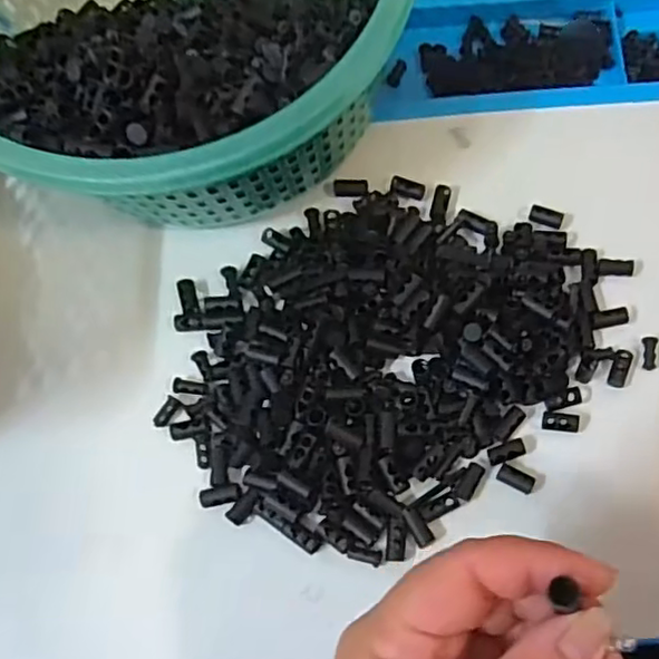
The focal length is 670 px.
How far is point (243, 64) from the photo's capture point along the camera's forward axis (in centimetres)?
34.7

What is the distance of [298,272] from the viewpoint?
0.365 metres

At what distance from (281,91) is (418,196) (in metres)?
0.095

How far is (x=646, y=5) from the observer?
1.383 ft

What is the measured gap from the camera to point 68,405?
1.212ft

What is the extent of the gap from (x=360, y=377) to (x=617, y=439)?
12.9cm

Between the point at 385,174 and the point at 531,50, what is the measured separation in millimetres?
132

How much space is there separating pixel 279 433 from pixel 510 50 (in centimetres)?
27.9

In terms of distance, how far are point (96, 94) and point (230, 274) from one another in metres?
0.095

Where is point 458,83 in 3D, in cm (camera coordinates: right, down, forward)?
(8.4, -14.3, 42.4)

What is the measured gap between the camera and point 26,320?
396mm

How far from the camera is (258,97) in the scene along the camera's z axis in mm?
319

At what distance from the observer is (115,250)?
1.343 feet

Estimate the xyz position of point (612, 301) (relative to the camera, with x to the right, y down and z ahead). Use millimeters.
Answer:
(149, -14, 333)

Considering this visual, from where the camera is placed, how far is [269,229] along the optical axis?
387 millimetres

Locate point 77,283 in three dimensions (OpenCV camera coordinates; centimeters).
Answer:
(-12.5, -1.8, 40.1)

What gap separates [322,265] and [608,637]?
238mm

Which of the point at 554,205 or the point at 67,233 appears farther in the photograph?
the point at 67,233

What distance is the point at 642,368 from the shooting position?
312 mm
